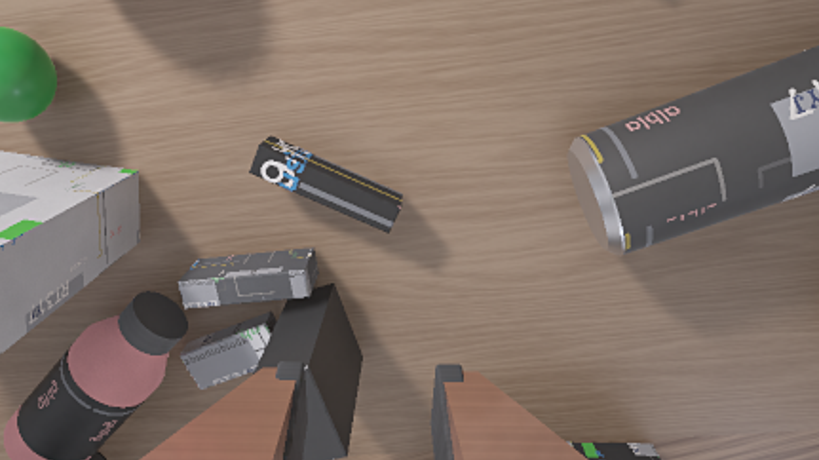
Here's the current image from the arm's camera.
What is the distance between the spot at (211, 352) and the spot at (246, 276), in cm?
6
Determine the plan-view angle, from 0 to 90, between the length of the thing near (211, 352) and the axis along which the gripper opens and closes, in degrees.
24
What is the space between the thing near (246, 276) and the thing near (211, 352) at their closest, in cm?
2
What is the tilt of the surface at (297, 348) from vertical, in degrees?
0
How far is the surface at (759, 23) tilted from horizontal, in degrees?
0
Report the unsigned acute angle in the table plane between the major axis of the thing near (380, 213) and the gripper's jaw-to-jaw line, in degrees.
23
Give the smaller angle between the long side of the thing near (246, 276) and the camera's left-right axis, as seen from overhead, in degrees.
6
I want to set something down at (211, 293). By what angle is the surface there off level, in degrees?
0
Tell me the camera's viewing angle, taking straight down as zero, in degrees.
20
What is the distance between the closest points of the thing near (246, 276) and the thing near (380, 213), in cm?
3
